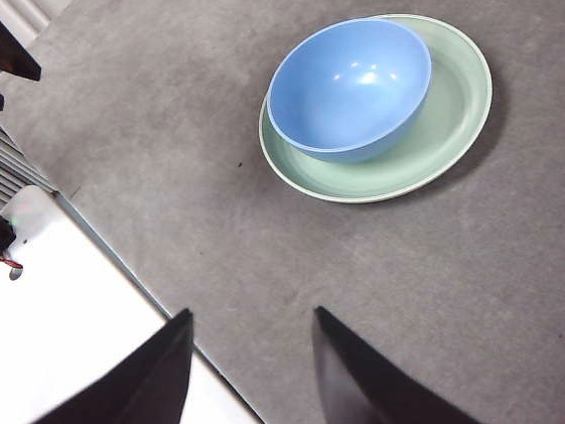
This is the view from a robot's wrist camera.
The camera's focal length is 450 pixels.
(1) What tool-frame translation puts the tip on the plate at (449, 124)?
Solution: It's 16.6 centimetres to the right, 0.4 centimetres up and 27.8 centimetres forward.
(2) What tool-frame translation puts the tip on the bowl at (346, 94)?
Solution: It's 9.0 centimetres to the right, 2.3 centimetres up and 33.5 centimetres forward.
